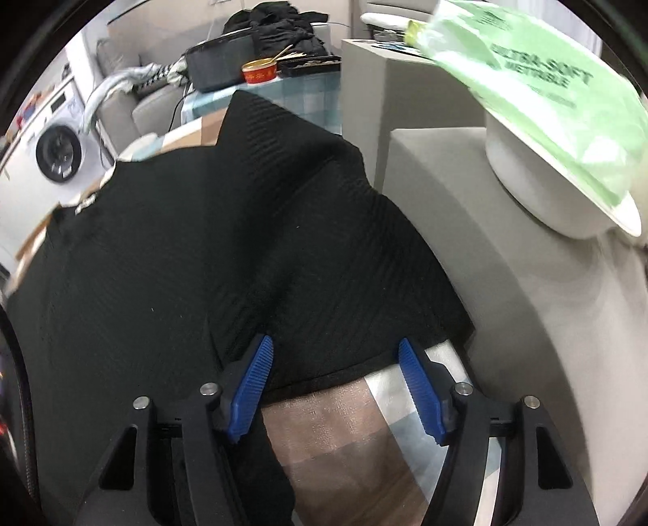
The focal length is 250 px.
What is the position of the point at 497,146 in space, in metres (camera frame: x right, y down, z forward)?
(0.088, -0.074, 0.100)

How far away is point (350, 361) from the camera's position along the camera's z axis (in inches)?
4.86

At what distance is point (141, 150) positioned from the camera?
27.7cm

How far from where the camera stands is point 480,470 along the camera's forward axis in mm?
40

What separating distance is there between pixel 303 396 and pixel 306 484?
5.3 centimetres

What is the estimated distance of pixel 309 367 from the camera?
124mm

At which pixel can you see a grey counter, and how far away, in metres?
(506, 251), 0.102 metres

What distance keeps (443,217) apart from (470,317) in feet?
0.205

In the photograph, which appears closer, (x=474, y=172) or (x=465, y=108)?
(x=474, y=172)

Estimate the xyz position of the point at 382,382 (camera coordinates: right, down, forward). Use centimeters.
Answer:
(2.6, 5.6, 12.8)

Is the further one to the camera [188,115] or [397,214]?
[188,115]

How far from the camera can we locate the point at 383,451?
0.360 ft

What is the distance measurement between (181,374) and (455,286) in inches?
7.38

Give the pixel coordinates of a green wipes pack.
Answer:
(535, 85)

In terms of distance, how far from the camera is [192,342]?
145 millimetres

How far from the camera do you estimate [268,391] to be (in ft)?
0.396

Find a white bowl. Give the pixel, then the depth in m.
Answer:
(539, 190), 0.089 m

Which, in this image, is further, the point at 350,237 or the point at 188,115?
the point at 188,115

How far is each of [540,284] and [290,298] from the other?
0.459 ft

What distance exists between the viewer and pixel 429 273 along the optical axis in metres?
0.151
